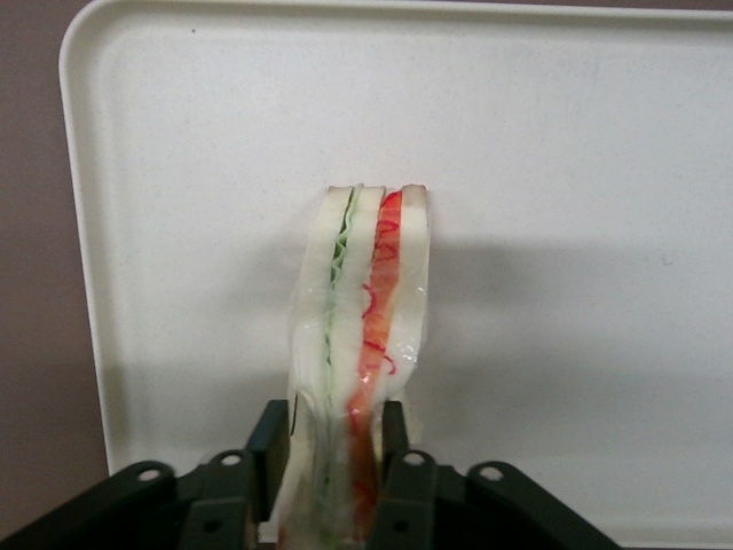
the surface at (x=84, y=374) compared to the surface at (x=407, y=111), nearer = surface at (x=407, y=111)
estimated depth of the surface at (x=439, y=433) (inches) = 9.3
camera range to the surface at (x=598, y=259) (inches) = 8.5
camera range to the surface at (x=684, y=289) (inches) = 8.7
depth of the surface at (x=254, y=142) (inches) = 8.0
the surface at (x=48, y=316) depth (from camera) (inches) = 8.8
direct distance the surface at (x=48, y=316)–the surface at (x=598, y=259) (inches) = 10.9
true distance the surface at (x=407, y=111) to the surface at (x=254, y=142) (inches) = 2.8
